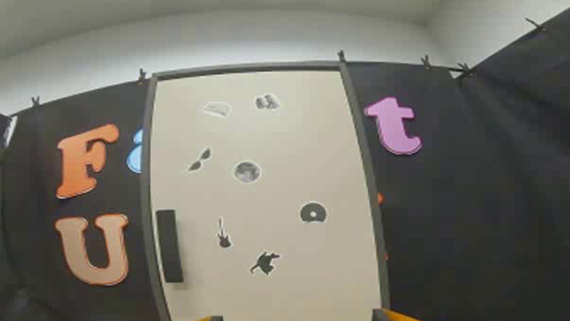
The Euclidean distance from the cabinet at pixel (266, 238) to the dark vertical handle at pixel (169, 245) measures 16 centimetres.
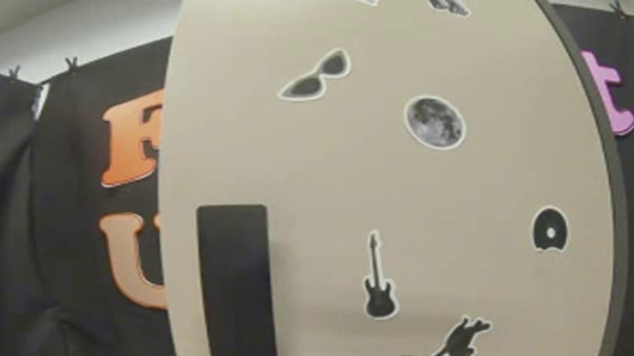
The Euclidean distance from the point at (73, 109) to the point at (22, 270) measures 54 centimetres.
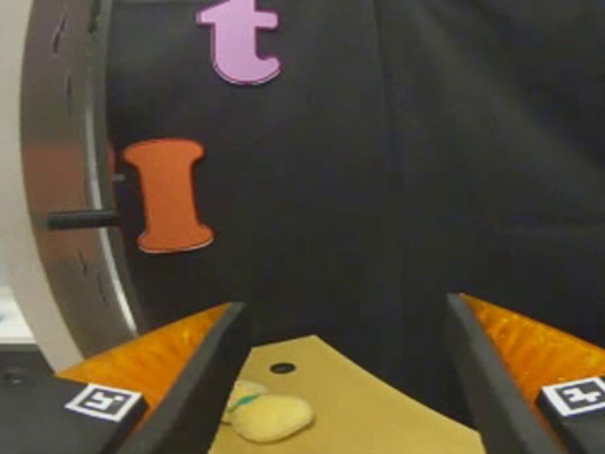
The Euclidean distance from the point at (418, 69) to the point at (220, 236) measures 67 centimetres.
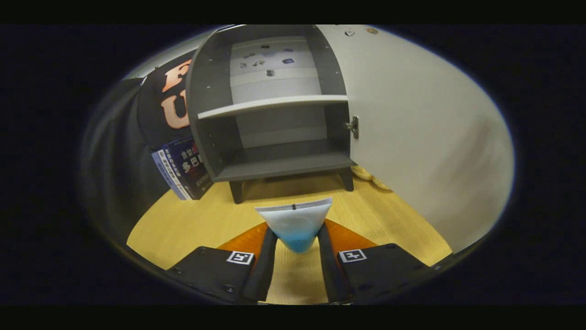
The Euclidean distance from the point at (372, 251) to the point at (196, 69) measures 41 centimetres.
